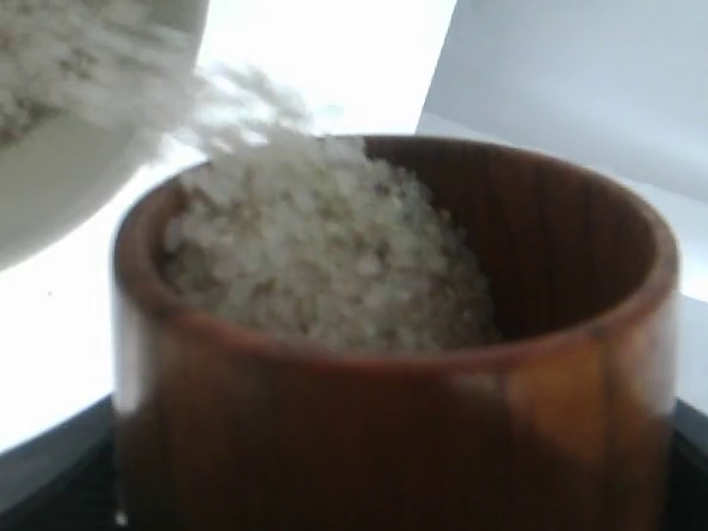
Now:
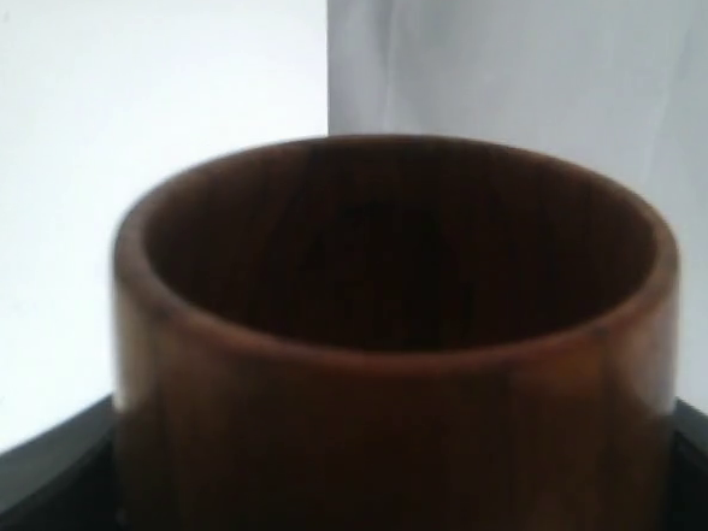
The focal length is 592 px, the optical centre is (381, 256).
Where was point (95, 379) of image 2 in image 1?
out of view
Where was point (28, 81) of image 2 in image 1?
[33, 389]
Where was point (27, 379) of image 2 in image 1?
out of view
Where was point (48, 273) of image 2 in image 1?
out of view
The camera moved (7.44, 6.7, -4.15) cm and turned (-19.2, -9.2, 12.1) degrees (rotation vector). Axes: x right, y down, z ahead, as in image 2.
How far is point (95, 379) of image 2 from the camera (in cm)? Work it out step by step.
In image 1: out of view, so can't triangulate
Depth by eye ≈ 31.4 cm
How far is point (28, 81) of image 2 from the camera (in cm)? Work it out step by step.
In image 1: (33, 389)
Lens distortion: small
Corrected for the turn = (33, 389) rotated by (19.2, 9.2, -12.1) degrees = (171, 240)
Disparity in y = 240 - 81 = 159 px
Pixels from centre = 240 - 256 = -16 px
Depth = (focal length * move down - pixels from centre * move ahead) / disparity = (592 * 6.7 - (-16) * (-4.15)) / 159 = (3966.4 - 66.4) / 159 = 3900 / 159 = 24.5 cm
